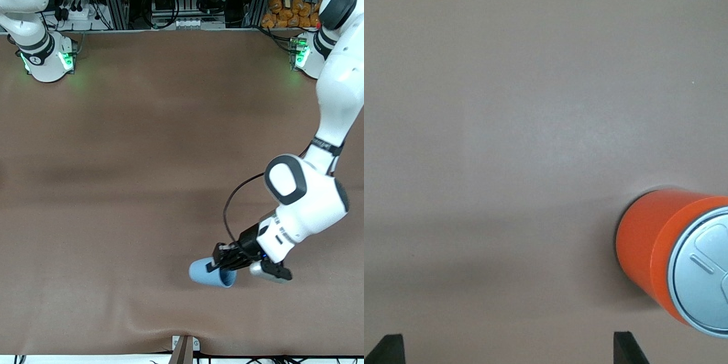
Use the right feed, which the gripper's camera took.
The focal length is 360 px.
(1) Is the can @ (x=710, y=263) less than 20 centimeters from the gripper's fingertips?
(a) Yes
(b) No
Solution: (b)
